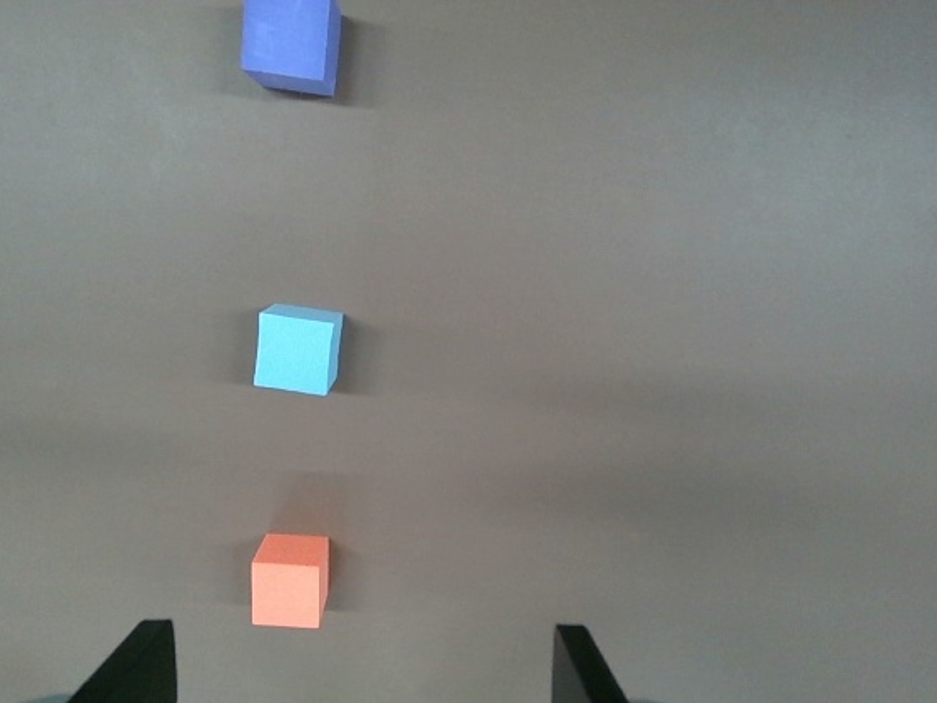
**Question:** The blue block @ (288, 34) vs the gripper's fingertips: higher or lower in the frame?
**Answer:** higher

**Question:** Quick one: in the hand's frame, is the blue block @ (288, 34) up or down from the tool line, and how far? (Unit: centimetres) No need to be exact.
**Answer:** up 29cm

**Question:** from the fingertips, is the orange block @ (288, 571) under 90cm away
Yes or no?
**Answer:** yes

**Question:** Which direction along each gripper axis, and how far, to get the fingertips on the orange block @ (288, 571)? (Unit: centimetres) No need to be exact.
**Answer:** left 10cm, down 13cm, forward 39cm

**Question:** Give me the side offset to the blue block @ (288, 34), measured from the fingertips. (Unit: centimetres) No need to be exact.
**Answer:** left 7cm

